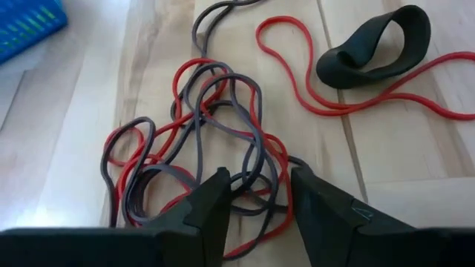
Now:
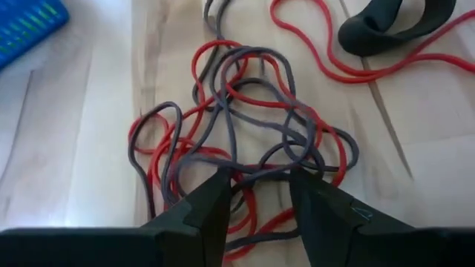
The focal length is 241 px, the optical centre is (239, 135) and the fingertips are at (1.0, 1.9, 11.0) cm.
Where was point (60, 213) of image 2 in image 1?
[30, 213]
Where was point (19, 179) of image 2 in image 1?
out of view
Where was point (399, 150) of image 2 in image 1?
[362, 188]
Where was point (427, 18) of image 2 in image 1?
[403, 57]
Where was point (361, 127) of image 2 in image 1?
[328, 162]
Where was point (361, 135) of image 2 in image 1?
[327, 170]
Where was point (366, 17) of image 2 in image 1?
[343, 52]
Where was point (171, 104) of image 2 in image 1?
[146, 119]
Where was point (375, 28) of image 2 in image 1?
[351, 64]
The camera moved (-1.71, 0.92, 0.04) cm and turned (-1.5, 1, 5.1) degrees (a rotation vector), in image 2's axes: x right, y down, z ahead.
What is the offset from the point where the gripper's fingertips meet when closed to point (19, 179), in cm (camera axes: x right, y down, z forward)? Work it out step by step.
Match in image 1: out of view, so can't triangulate
Depth by eye ≈ 15.0 cm
Right of the camera ≈ -13.9 cm
Down from the camera ≈ 2.7 cm
Offset = (right, down, depth) − fingertips = (-13.9, 2.7, 15.0) − (1.0, 1.9, 11.0) = (-14.9, 0.8, 4.0) cm
If I closed now, would that point be between the fingertips? no
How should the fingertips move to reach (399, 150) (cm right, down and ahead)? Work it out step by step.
Match in image 1: (362, 188)
Lens distortion: small
Without the rotation = (362, 188) rotated by (1.5, -1, -5.1) degrees = (360, 170)
Disparity in x = 360 − 399 = -39 px
Pixels from centre = 360 − 239 = 121 px
Depth = (focal length × move right − pixels from centre × move ahead) / disparity = (241 × (-1.71) − 121 × 0.04) / (-39) = (-412.11 − 4.84) / (-39) = -416.95 / (-39) = 10.7 cm
Right of the camera = (x − centre x) × depth / focal length = (399 − 239) × 10.7 / 241 = 7.1 cm
Down from the camera = (y − centre y) × depth / focal length = (150 − 135) × 10.7 / 241 = 0.7 cm
Offset = (right, down, depth) − fingertips = (7.1, 0.7, 10.7) − (1.0, 1.9, 11.0) = (6.1, -1.2, -0.3) cm
If I closed now, would that point be between the fingertips? no
